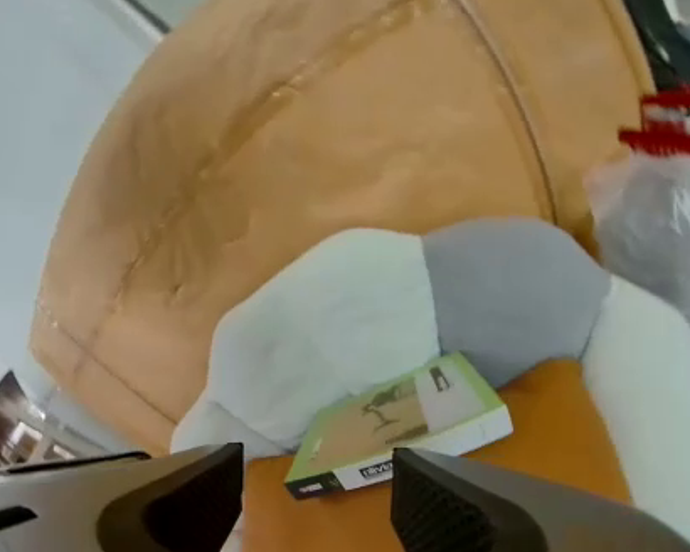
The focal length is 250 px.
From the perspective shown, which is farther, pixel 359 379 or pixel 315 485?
pixel 359 379

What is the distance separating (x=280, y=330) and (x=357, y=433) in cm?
21.0

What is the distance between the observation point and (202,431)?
14.72 inches

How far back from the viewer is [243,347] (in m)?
0.405

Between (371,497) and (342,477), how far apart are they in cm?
3.7

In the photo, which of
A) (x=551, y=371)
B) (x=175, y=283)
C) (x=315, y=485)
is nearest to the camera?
(x=315, y=485)

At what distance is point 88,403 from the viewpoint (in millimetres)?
667

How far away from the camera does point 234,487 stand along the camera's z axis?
0.066 m

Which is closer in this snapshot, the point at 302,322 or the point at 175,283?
the point at 302,322

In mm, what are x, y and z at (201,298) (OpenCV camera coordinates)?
(-318, 41, 513)

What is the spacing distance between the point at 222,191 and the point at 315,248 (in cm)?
19.7

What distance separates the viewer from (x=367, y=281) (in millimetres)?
380

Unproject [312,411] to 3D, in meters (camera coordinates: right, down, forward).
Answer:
(-0.051, 0.220, 0.373)

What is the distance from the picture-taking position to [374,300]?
37.4cm

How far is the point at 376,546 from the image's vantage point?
15.1 cm

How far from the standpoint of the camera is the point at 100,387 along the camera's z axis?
0.627 metres

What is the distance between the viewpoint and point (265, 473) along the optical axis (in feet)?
1.016

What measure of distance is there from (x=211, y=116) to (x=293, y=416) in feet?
1.695

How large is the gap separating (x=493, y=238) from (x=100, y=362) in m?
1.069

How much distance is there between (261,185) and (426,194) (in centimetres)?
28.0

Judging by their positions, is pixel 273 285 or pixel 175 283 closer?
pixel 273 285

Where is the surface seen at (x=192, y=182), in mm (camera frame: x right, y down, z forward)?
(-265, -178, 411)

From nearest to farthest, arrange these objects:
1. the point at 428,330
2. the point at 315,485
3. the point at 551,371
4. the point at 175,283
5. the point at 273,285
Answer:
the point at 315,485
the point at 551,371
the point at 428,330
the point at 273,285
the point at 175,283
